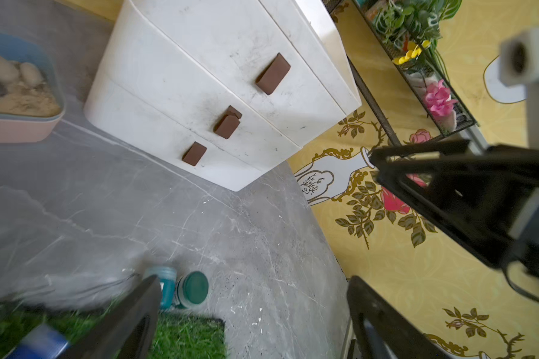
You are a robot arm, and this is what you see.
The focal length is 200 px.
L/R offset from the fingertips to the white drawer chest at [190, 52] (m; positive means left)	0.061
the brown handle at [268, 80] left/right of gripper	right
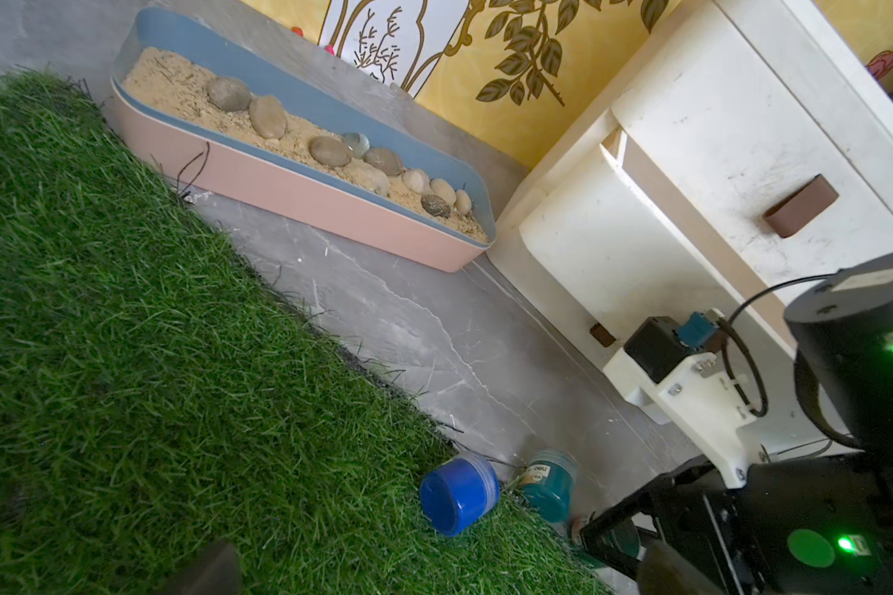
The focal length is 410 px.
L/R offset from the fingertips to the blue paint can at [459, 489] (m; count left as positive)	-0.014
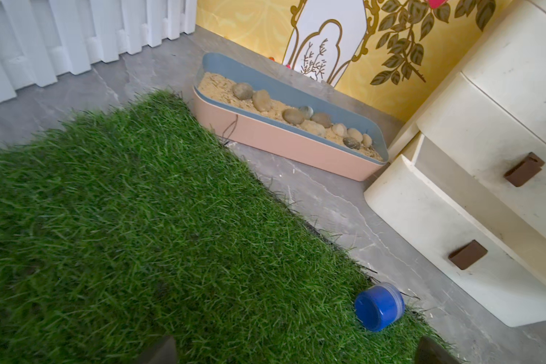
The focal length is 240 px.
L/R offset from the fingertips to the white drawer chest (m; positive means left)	-0.278
